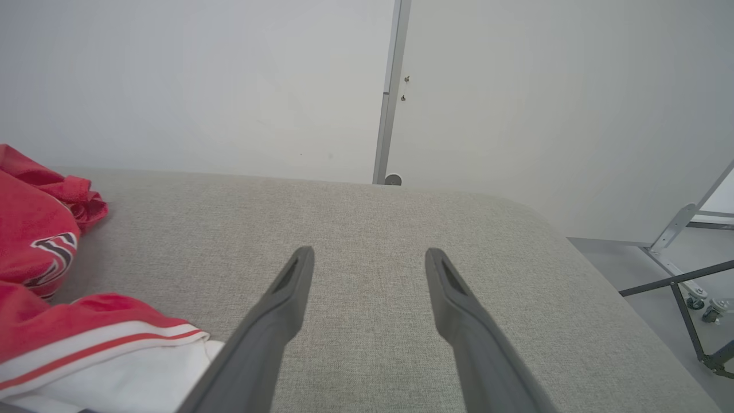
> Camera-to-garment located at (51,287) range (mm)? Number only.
177
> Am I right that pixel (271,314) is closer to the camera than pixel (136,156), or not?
yes
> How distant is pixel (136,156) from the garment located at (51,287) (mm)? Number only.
522
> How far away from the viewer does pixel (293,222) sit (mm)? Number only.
306
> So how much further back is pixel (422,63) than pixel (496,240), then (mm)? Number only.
234
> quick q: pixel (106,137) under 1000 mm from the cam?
yes
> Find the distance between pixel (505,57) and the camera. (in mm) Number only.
574
